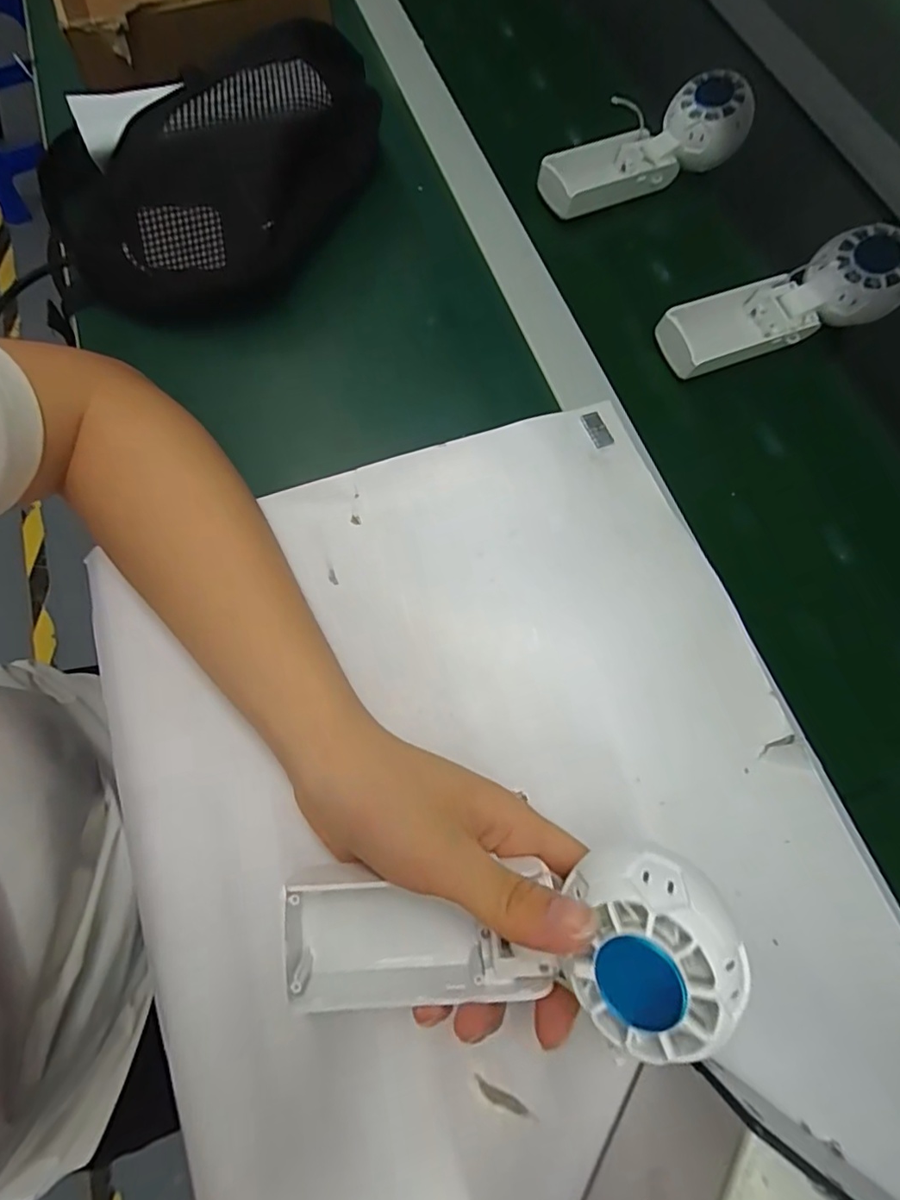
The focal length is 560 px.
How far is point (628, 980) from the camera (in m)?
0.185
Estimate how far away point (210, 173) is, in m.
0.333
